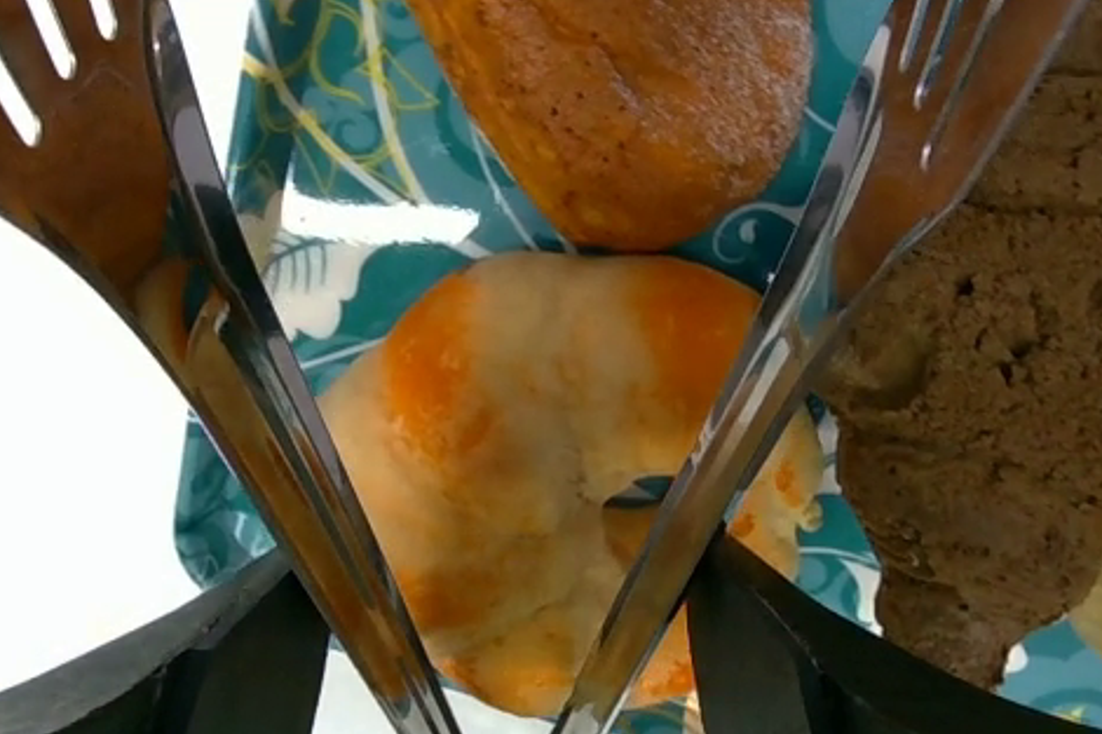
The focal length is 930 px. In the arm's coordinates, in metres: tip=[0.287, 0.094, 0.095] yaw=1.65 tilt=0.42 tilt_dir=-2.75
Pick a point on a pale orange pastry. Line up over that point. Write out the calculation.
Pale orange pastry: at (493, 463)
Spot straight below the gripper: (530, 469)
Gap right in the image: about -0.006 m
Gap up in the image: about 0.000 m
Image right, in the arm's axes = (cos(yaw), sin(yaw)) = (cos(1.65), sin(1.65)) = (-0.079, 0.997)
Image up, in the arm's axes = (-sin(yaw), cos(yaw)) = (-0.997, -0.079)
Move = gap right * image right + gap up * image up = -0.006 * (-0.079, 0.997) + 0.000 * (-0.997, -0.079) = (0.000, -0.006) m
Goal = tip + move = (0.287, 0.094) + (0.000, -0.006) = (0.287, 0.088) m
Distance to move = sqrt(0.000^2 + (-0.006)^2) = 0.006 m
Lined up before the move (within 0.02 m)? 0.006 < 0.02, so yes
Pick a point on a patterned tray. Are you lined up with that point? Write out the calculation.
Patterned tray: at (315, 64)
Spot straight below the gripper: (530, 469)
Gap right in the image: about -0.046 m
Gap up in the image: about 0.065 m
Image right, in the arm's axes = (cos(yaw), sin(yaw)) = (cos(1.65), sin(1.65)) = (-0.079, 0.997)
Image up, in the arm's axes = (-sin(yaw), cos(yaw)) = (-0.997, -0.079)
Move = gap right * image right + gap up * image up = -0.046 * (-0.079, 0.997) + 0.065 * (-0.997, -0.079) = (-0.061, -0.051) m
Goal = tip + move = (0.287, 0.094) + (-0.061, -0.051) = (0.226, 0.043) m
Distance to move = sqrt((-0.061)^2 + (-0.051)^2) = 0.080 m
Lined up (within 0.02 m)? 0.080 >= 0.02, so no
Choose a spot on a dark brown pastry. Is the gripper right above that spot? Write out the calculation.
Dark brown pastry: at (1053, 322)
Spot straight below the gripper: (530, 469)
Gap right in the image: about 0.083 m
Gap up in the image: about 0.033 m
Image right, in the arm's axes = (cos(yaw), sin(yaw)) = (cos(1.65), sin(1.65)) = (-0.079, 0.997)
Image up, in the arm's axes = (-sin(yaw), cos(yaw)) = (-0.997, -0.079)
Move = gap right * image right + gap up * image up = 0.083 * (-0.079, 0.997) + 0.033 * (-0.997, -0.079) = (-0.039, 0.080) m
Goal = tip + move = (0.287, 0.094) + (-0.039, 0.080) = (0.248, 0.174) m
Distance to move = sqrt((-0.039)^2 + 0.080^2) = 0.089 m
Lined up (within 0.02 m)? 0.089 >= 0.02, so no
